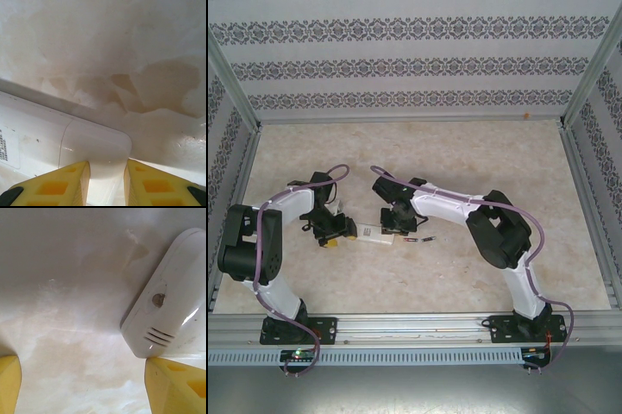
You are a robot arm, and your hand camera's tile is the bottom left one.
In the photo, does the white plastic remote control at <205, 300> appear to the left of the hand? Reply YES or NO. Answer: NO.
